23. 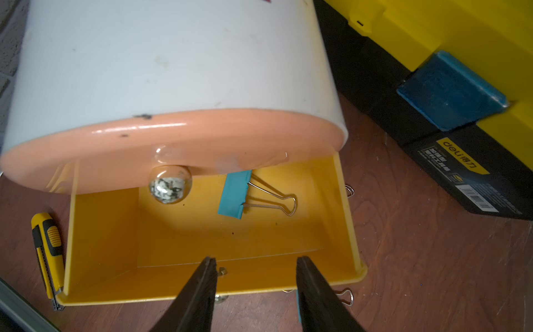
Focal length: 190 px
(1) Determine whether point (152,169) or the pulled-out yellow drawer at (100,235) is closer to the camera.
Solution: Point (152,169)
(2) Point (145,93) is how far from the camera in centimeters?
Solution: 6.3 centimetres
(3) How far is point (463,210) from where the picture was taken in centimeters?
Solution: 27.9 centimetres
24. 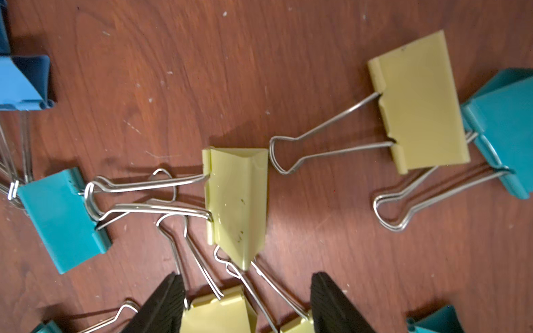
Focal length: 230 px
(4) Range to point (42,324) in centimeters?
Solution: 14.7 centimetres
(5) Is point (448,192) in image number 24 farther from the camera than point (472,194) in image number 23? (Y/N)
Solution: N
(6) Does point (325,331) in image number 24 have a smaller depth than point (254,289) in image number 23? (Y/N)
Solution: Y
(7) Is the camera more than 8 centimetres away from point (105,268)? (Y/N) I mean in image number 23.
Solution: Y
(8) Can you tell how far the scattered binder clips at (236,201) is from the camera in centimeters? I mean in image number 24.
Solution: 10.5 centimetres
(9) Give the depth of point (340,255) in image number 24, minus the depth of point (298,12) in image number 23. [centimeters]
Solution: 4.1 centimetres
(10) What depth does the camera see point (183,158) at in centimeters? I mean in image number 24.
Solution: 12.3 centimetres
